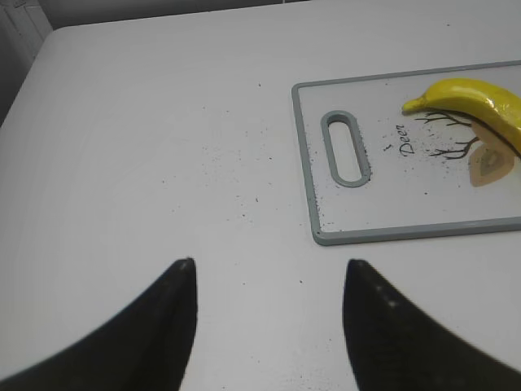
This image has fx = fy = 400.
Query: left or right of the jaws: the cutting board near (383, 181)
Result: right
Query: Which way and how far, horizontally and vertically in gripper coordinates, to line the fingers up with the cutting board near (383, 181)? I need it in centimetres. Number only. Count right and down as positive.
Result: [11.6, 6.5]
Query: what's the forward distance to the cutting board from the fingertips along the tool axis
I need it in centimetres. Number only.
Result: 27.5
